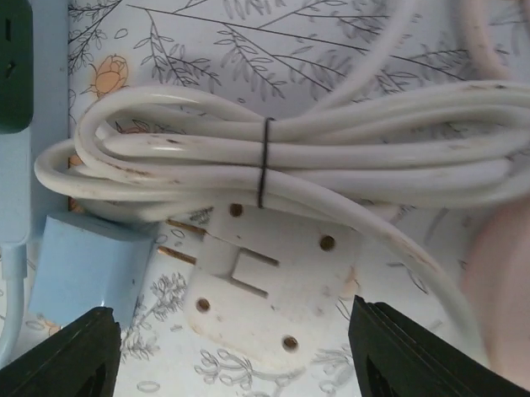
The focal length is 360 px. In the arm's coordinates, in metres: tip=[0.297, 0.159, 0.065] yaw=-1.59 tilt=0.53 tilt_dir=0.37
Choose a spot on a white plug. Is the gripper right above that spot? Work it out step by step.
White plug: pixel (272, 287)
Where the gripper would land: (268, 292)
Error right in the picture ≈ 0.002 m
Error up in the picture ≈ 0.001 m
Picture right, in the arm's axes = (cos(yaw), sin(yaw)) = (cos(-1.59), sin(-1.59)) = (-0.019, -1.000)
Picture up, in the arm's axes = (-sin(yaw), cos(yaw)) = (1.000, -0.019)
Move = error right * picture right + error up * picture up = 0.002 * (-0.019, -1.000) + 0.001 * (1.000, -0.019) = (0.001, -0.002) m
Goal = tip + move = (0.297, 0.159) + (0.001, -0.002) = (0.298, 0.157) m
Length of the move = sqrt(0.001^2 + (-0.002)^2) = 0.002 m
Lined up (within 0.02 m)? 0.002 < 0.02, so yes
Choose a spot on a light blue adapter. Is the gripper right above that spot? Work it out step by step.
Light blue adapter: pixel (91, 271)
Where the gripper would land: (268, 292)
Error right in the picture ≈ -0.069 m
Error up in the picture ≈ 0.007 m
Picture right, in the arm's axes = (cos(yaw), sin(yaw)) = (cos(-1.59), sin(-1.59)) = (-0.019, -1.000)
Picture up, in the arm's axes = (-sin(yaw), cos(yaw)) = (1.000, -0.019)
Move = error right * picture right + error up * picture up = -0.069 * (-0.019, -1.000) + 0.007 * (1.000, -0.019) = (0.008, 0.069) m
Goal = tip + move = (0.297, 0.159) + (0.008, 0.069) = (0.305, 0.228) m
Length of the move = sqrt(0.008^2 + 0.069^2) = 0.069 m
Lined up (within 0.02 m)? 0.069 >= 0.02, so no
